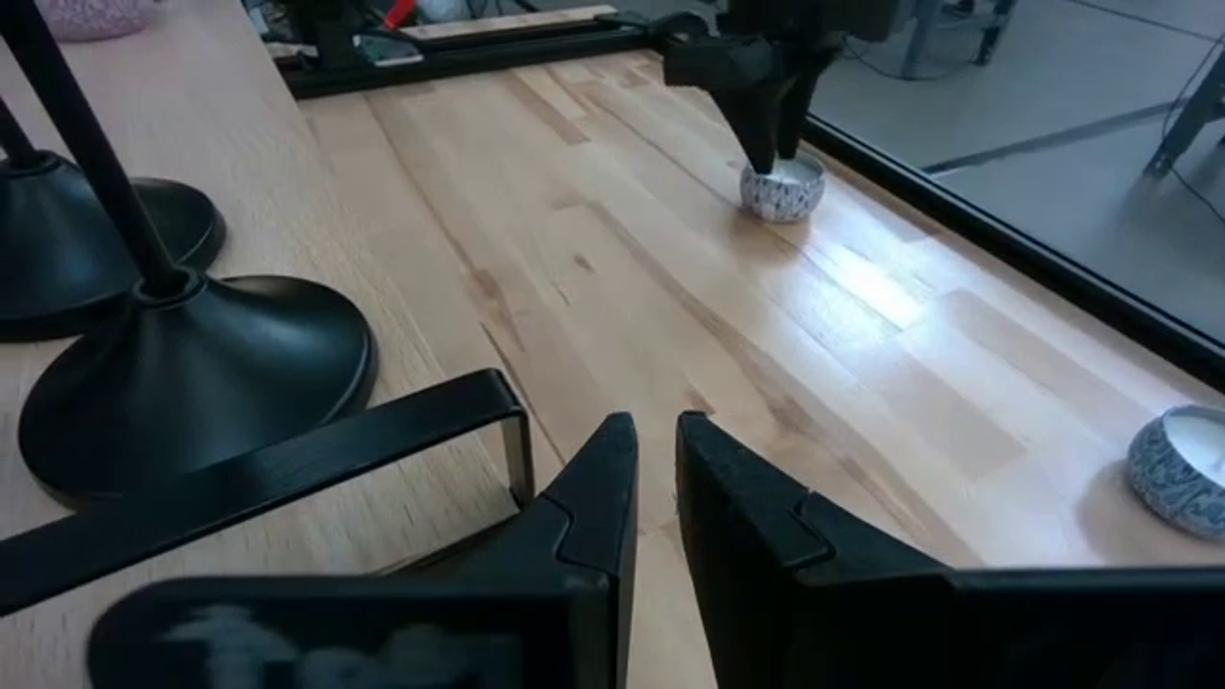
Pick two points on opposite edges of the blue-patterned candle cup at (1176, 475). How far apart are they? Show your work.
Physical size ≈ 5.6 cm
Opposite edges: (1176, 408), (1176, 525)
Size in pixels = 525 - 408 = 117 px
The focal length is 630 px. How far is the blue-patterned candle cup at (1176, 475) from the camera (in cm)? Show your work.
Depth = focal length · physical size / size in pixels = 630 · 5.6 / 117 = 30.2 cm
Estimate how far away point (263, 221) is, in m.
0.193
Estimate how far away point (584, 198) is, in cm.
49.3
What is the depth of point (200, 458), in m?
0.112
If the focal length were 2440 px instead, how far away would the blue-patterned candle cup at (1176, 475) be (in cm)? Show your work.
Depth = focal length · physical size / size in pixels = 2440 · 5.6 / 117 = 116.8 cm
